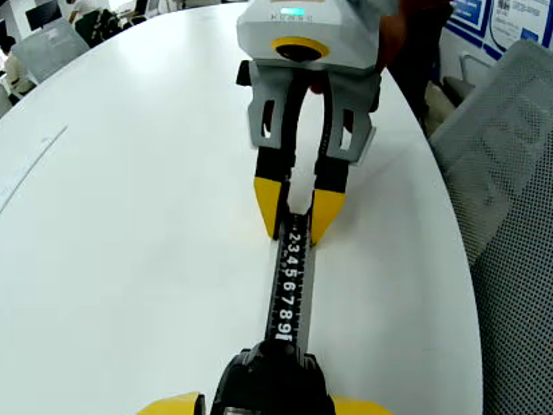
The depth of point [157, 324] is 0.18 meters.
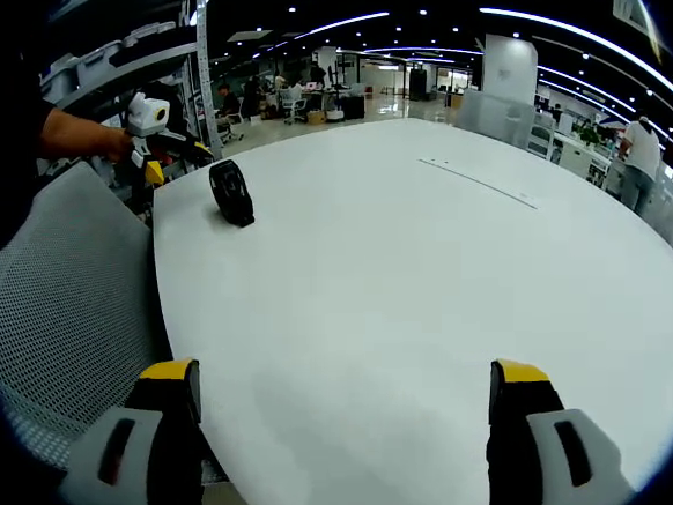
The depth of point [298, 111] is 4.48 meters.
